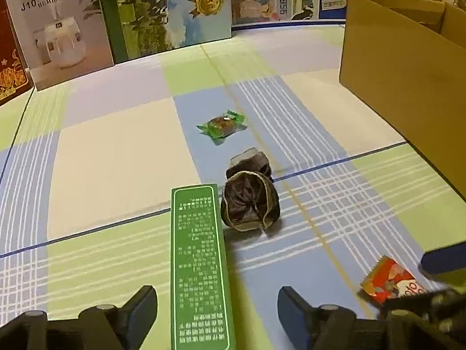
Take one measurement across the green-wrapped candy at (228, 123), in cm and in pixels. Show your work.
Real size: about 4.5 cm
Edge pixels: (206, 135), (244, 116)
Apparent size = sqrt((244 - 206)^2 + (135 - 116)^2) = 42 px
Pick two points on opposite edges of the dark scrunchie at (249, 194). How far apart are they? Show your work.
Real size: about 6.0 cm
Edge pixels: (243, 153), (252, 230)
Apparent size = sqrt((252 - 243)^2 + (230 - 153)^2) = 78 px
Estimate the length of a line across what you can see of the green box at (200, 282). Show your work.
Real size: about 3.0 cm
Edge pixels: (170, 285), (228, 281)
Apparent size = sqrt((228 - 170)^2 + (285 - 281)^2) = 58 px
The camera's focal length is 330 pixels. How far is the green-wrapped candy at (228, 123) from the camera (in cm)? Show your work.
Depth = focal length * real size / apparent size = 330 * 4.5 / 42 = 35.4 cm
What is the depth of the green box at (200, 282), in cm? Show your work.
Depth = focal length * real size / apparent size = 330 * 3.0 / 58 = 17.1 cm
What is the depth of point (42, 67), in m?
0.416
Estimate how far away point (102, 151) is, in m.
0.329
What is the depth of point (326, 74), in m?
0.415
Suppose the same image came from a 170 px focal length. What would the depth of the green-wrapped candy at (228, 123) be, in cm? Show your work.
Depth = focal length * real size / apparent size = 170 * 4.5 / 42 = 18.2 cm
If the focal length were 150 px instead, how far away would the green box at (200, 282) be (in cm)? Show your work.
Depth = focal length * real size / apparent size = 150 * 3.0 / 58 = 7.8 cm
